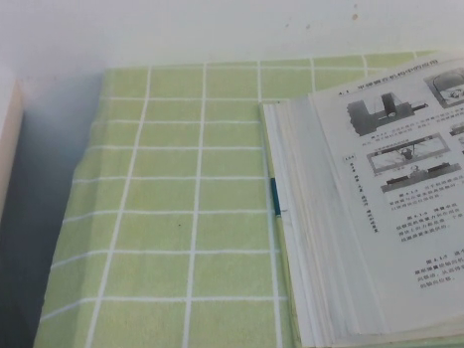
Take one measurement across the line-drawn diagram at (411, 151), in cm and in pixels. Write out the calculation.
Physical span ≈ 5.3 cm
Edges: (370, 164), (444, 142)
Span in pixels = sqrt((444 - 370)^2 + (164 - 142)^2) = 77 px
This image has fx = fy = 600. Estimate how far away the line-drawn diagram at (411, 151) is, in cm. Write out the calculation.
Distance from the camera = focal length * physical span / span in pixels = 600 * 5.3 / 77 = 41.3 cm
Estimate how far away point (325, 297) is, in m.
0.352
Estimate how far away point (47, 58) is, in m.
0.590
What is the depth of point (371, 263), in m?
0.364
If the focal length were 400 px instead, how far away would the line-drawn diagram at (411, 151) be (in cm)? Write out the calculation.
Distance from the camera = focal length * physical span / span in pixels = 400 * 5.3 / 77 = 27.5 cm
